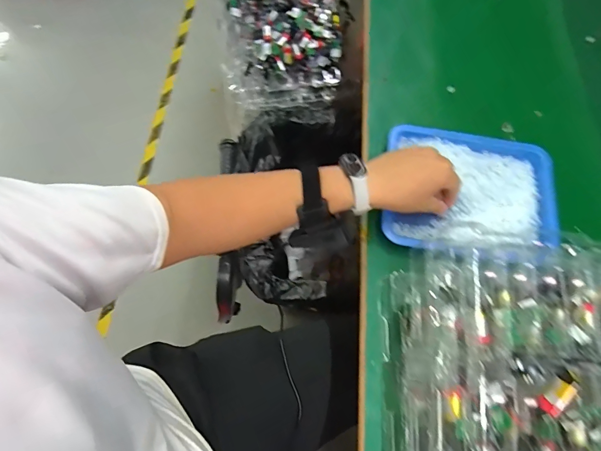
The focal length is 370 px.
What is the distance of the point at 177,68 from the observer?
147.2cm

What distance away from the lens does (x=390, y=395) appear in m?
0.401

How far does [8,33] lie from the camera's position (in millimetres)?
1900

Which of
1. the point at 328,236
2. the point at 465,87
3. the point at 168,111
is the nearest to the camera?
the point at 328,236

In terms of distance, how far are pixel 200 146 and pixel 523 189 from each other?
4.338ft

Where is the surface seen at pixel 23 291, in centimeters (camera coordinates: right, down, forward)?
(-15.8, 3.7, 21.2)

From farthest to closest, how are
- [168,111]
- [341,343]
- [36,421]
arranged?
[168,111] > [341,343] > [36,421]

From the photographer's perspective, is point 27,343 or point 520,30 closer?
point 27,343

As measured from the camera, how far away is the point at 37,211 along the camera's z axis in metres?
0.243

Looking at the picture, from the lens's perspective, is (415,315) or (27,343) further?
(415,315)

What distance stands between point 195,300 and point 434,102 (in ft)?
2.710

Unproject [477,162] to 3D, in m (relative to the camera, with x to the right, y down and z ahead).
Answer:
(0.243, -0.087, 0.513)

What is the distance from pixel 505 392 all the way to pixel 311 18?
32.02 inches

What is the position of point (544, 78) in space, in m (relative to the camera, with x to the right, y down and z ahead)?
(0.580, -0.349, 0.885)

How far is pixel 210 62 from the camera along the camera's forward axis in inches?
54.89

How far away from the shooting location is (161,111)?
1.439 m

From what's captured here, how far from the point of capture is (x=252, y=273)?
0.645 metres

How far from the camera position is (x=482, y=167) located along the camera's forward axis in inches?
20.13

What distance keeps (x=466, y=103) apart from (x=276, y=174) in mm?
755

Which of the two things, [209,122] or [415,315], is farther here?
[209,122]

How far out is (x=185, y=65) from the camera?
143.0 cm

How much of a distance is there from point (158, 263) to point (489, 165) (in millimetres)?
444

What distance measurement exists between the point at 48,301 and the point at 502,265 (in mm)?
380
